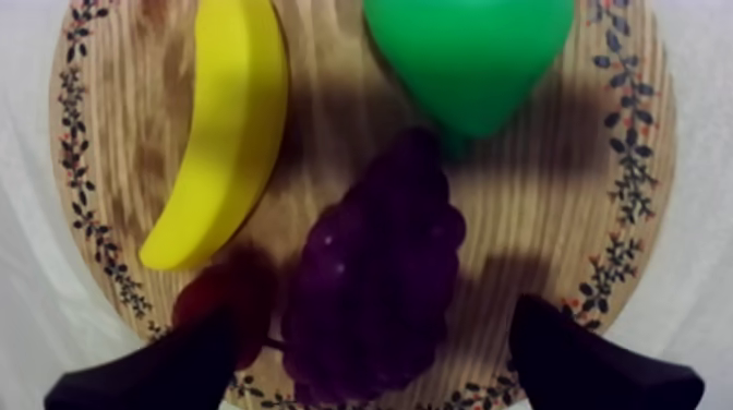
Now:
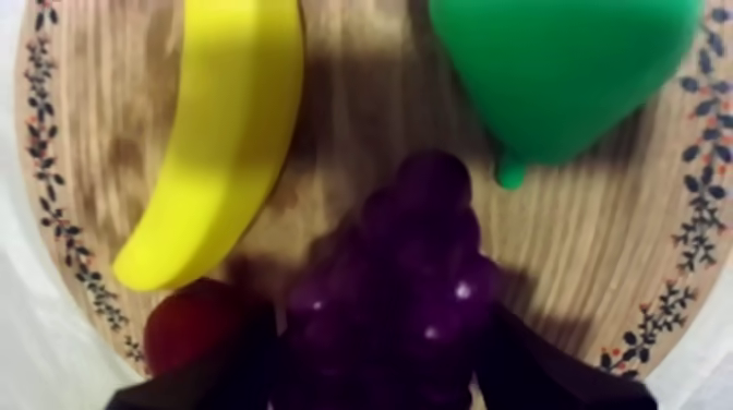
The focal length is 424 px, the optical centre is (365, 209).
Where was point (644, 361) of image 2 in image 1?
[603, 311]
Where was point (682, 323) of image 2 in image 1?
[633, 273]
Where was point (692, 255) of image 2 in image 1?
[630, 209]
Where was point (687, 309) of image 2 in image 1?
[635, 259]
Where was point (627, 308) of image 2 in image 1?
[578, 260]
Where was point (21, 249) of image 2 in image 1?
[52, 254]
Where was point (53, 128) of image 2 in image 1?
[85, 142]
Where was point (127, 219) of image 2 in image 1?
[150, 216]
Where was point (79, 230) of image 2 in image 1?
[107, 229]
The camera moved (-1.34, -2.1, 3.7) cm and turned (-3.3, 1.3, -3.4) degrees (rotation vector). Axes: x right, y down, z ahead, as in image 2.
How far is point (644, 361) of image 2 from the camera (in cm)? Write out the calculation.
Same point in image 1: (603, 311)
Lens distortion: too large to triangulate
Depth by eye: about 14.9 cm
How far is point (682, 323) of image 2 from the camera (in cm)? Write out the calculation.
Same point in image 1: (633, 273)
Lens distortion: too large to triangulate
Depth by eye: about 13.8 cm
